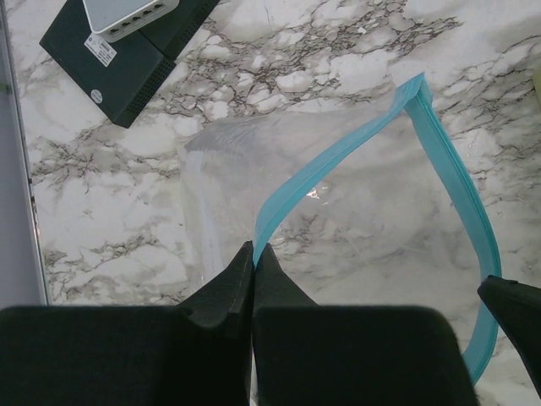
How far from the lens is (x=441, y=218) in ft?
1.040

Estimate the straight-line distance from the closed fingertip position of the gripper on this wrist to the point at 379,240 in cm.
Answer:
21.6

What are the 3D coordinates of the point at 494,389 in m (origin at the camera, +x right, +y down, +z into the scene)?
(0.208, 0.171, 0.307)

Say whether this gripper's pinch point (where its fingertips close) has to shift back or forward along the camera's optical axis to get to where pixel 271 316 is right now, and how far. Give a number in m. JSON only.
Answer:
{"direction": "back", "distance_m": 0.116}

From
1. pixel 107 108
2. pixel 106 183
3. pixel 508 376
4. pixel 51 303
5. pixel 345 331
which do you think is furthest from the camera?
pixel 51 303

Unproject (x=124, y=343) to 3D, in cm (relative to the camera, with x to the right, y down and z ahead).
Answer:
(-1.4, 1.3, 3.1)

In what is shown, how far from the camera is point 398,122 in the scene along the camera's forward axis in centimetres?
32.6

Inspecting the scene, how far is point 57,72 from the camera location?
0.439 meters

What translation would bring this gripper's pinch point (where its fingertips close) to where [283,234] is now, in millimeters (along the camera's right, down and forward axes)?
(18, 11, 210)

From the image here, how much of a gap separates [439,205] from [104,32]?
1.322 feet

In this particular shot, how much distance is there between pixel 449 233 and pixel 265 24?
0.950 feet

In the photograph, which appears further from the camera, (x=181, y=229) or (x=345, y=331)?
(x=181, y=229)

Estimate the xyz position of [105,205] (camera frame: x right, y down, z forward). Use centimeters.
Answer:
(-21.5, -0.2, 42.1)

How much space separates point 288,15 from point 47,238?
420 millimetres

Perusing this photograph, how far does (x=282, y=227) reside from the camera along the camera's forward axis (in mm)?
360

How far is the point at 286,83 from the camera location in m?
0.356

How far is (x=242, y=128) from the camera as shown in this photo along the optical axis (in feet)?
1.211

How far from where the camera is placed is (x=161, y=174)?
39.8 cm

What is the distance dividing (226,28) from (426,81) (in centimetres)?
22.4

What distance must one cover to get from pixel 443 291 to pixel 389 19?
27.3 centimetres

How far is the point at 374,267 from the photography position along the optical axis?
1.097ft

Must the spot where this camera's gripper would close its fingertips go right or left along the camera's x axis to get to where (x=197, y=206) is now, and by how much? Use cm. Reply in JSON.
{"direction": "left", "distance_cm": 8.2}

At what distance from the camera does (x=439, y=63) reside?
31.5 centimetres

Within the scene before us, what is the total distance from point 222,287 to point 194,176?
0.310 metres

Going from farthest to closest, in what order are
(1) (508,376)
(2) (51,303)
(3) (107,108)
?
1. (2) (51,303)
2. (3) (107,108)
3. (1) (508,376)

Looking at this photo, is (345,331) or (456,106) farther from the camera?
(456,106)

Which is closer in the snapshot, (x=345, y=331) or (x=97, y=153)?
(x=345, y=331)
